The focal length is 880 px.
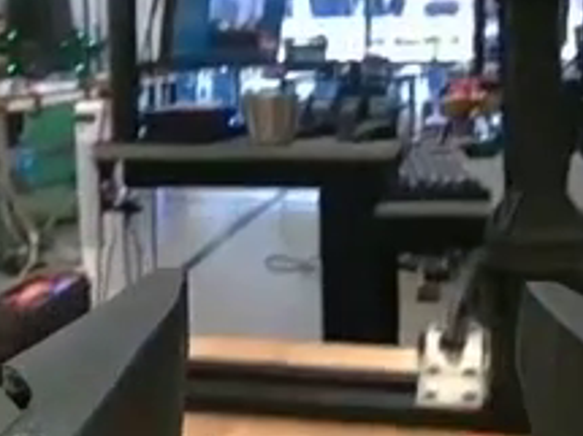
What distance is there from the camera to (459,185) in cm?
125.8

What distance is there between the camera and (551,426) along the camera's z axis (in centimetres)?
9.8

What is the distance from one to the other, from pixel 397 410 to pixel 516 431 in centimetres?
9.1

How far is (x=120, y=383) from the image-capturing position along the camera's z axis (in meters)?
0.075

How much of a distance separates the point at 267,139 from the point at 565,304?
48.17 inches

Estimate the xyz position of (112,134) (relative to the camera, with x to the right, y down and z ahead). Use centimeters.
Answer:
(-27.7, -13.1, 135.7)

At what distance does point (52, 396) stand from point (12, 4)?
18.164 ft

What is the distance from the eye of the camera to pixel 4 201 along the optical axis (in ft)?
14.705

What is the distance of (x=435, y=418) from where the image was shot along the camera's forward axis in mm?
684

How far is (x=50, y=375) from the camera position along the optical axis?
7.6cm

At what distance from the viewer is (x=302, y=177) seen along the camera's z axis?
4.186 ft

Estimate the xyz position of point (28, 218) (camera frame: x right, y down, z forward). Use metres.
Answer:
(-1.402, -0.004, 4.697)

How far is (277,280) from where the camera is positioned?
148.54 inches

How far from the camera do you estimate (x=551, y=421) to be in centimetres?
9.8

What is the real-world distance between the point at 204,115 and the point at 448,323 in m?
0.671

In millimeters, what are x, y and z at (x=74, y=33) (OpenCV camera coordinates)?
(-1320, -1124, 5296)
